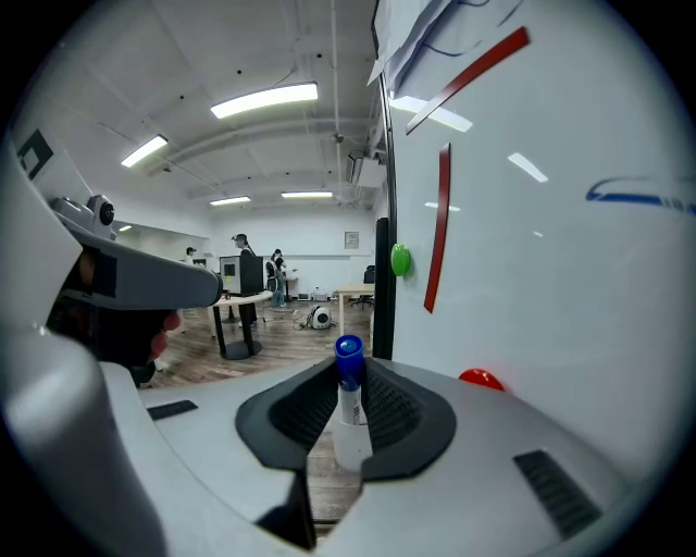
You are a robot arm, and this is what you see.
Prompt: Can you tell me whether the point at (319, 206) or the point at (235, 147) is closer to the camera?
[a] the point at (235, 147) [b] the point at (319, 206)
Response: a

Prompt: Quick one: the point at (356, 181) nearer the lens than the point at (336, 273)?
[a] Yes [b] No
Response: a

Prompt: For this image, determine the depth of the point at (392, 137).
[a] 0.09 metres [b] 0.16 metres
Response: b

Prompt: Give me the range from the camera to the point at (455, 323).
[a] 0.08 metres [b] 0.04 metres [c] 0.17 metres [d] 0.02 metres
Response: a

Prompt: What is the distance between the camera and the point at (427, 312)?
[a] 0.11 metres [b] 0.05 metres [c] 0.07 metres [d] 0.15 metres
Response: a

